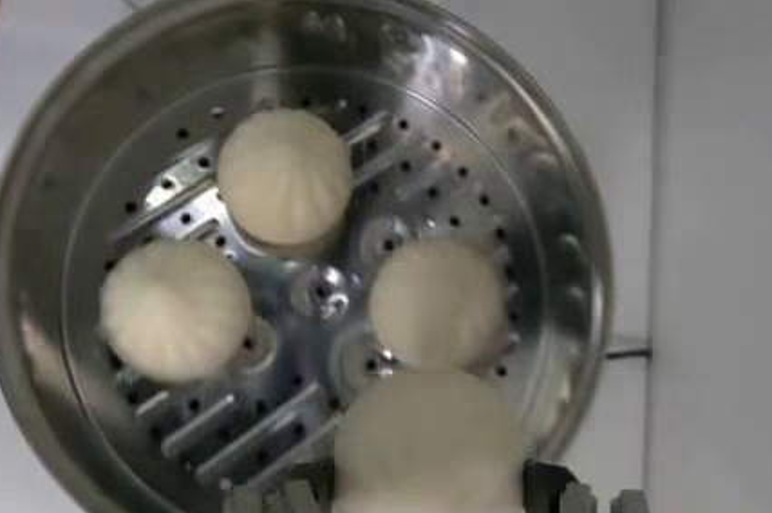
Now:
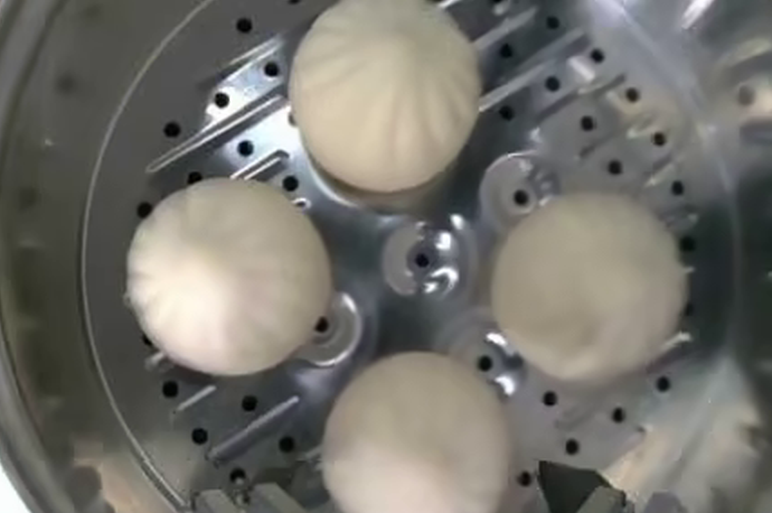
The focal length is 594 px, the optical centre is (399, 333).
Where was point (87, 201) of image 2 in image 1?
[66, 260]
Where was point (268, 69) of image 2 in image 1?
[201, 163]
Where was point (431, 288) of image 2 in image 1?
[329, 310]
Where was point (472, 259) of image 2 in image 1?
[356, 289]
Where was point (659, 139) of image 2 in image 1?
[484, 201]
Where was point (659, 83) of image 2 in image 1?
[481, 163]
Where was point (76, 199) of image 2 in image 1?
[59, 259]
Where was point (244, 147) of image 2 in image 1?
[186, 217]
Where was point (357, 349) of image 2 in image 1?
[275, 358]
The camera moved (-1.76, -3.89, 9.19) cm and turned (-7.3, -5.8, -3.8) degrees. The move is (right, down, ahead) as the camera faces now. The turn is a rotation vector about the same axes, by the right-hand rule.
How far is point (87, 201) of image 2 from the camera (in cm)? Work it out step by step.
Same point in image 1: (66, 260)
Lens distortion: small
Without the rotation = (66, 260) rotated by (7.3, 5.8, 3.8) degrees = (142, 167)
Parallax in x = 142 - 87 = 55 px
Pixels from centre = 142 - 399 = -257 px
Depth = (focal length × move right - pixels from centre × move ahead) / parallax = (594 × (-1.76) - (-257) × 9.19) / 55 = (-1045.44 - (-2361.83)) / 55 = 1316.39 / 55 = 23.9 cm
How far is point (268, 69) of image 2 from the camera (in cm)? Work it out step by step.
Same point in image 1: (201, 163)
Lens distortion: small
Without the rotation = (201, 163) rotated by (7.3, 5.8, 3.8) degrees = (273, 72)
Parallax in x = 273 - 268 = 5 px, too small to triangulate
Estimated depth ≈ 25.7 cm
